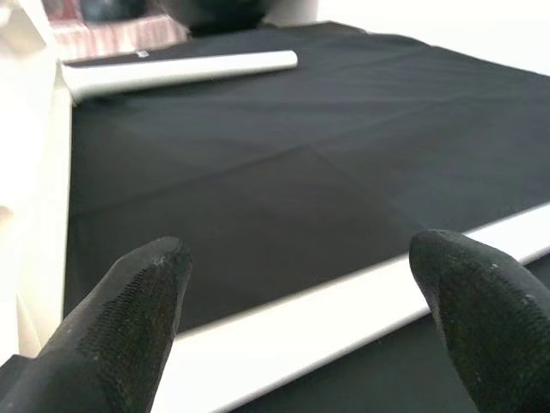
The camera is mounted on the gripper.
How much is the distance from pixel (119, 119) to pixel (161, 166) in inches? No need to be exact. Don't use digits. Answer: Six inches
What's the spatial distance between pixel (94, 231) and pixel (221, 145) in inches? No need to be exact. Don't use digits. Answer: Seven inches
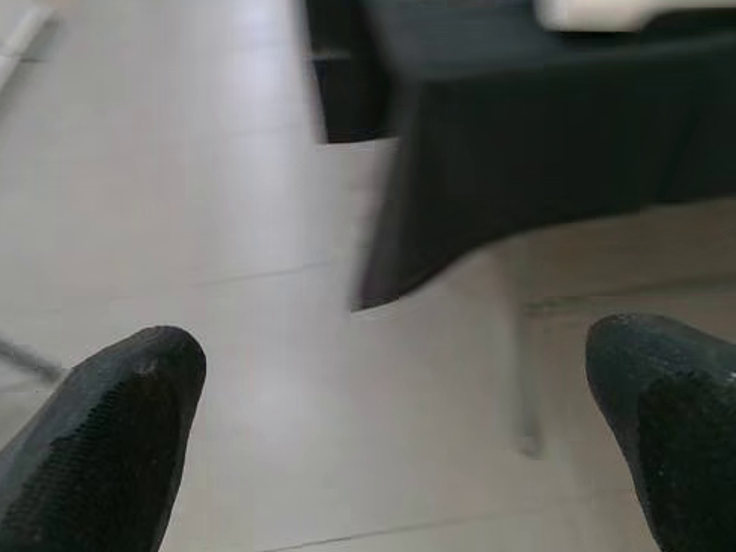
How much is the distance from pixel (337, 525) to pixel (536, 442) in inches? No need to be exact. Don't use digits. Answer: Thirteen inches
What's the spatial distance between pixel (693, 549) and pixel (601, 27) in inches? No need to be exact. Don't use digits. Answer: Fifteen inches
